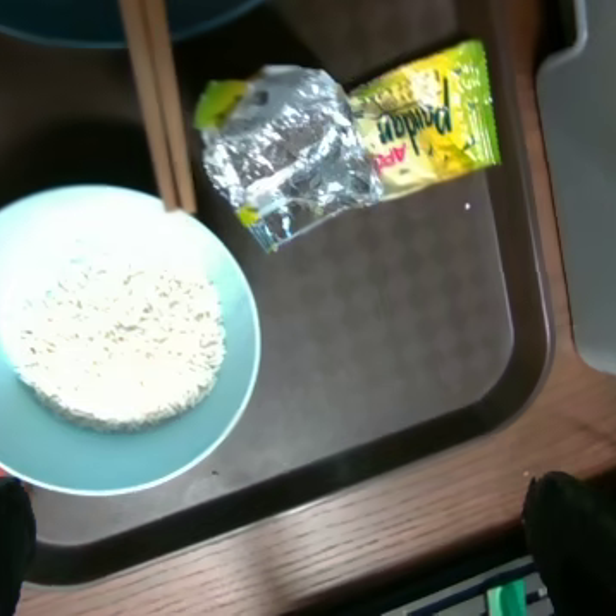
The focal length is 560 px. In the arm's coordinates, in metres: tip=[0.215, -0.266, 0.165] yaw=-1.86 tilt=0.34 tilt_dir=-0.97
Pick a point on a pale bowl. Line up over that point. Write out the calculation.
Pale bowl: pixel (93, 332)
Spot straight below the gripper: (197, 316)
Offset right in the picture ≈ -0.044 m
Offset up in the picture ≈ -0.006 m
Picture right, in the arm's axes = (cos(yaw), sin(yaw)) = (cos(-1.86), sin(-1.86)) = (-0.285, -0.958)
Picture up, in the arm's axes = (-sin(yaw), cos(yaw)) = (0.958, -0.285)
Move = offset right × picture right + offset up × picture up = -0.044 × (-0.285, -0.958) + (-0.006) × (0.958, -0.285) = (0.007, 0.044) m
Goal = tip + move = (0.215, -0.266) + (0.007, 0.044) = (0.222, -0.222) m
Length of the move = √(0.007² + 0.044²) = 0.045 m
Lined up before moving (within 0.02 m)? 0.045 ≥ 0.02, so no
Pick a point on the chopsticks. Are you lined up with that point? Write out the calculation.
Chopsticks: pixel (152, 100)
Spot straight below the gripper: (197, 316)
Offset right in the picture ≈ -0.017 m
Offset up in the picture ≈ 0.082 m
Picture right, in the arm's axes = (cos(yaw), sin(yaw)) = (cos(-1.86), sin(-1.86)) = (-0.285, -0.958)
Picture up, in the arm's axes = (-sin(yaw), cos(yaw)) = (0.958, -0.285)
Move = offset right × picture right + offset up × picture up = -0.017 × (-0.285, -0.958) + 0.082 × (0.958, -0.285) = (0.083, -0.007) m
Goal = tip + move = (0.215, -0.266) + (0.083, -0.007) = (0.298, -0.273) m
Length of the move = √(0.083² + (-0.007)²) = 0.083 m
Lined up (within 0.02 m)? 0.083 ≥ 0.02, so no
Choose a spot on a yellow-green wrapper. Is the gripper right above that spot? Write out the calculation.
Yellow-green wrapper: pixel (431, 123)
Spot straight below the gripper: (197, 316)
Offset right in the picture ≈ 0.108 m
Offset up in the picture ≈ 0.085 m
Picture right, in the arm's axes = (cos(yaw), sin(yaw)) = (cos(-1.86), sin(-1.86)) = (-0.285, -0.958)
Picture up, in the arm's axes = (-sin(yaw), cos(yaw)) = (0.958, -0.285)
Move = offset right × picture right + offset up × picture up = 0.108 × (-0.285, -0.958) + 0.085 × (0.958, -0.285) = (0.051, -0.128) m
Goal = tip + move = (0.215, -0.266) + (0.051, -0.128) = (0.266, -0.394) m
Length of the move = √(0.051² + (-0.128)²) = 0.138 m
Lined up (within 0.02 m)? 0.138 ≥ 0.02, so no
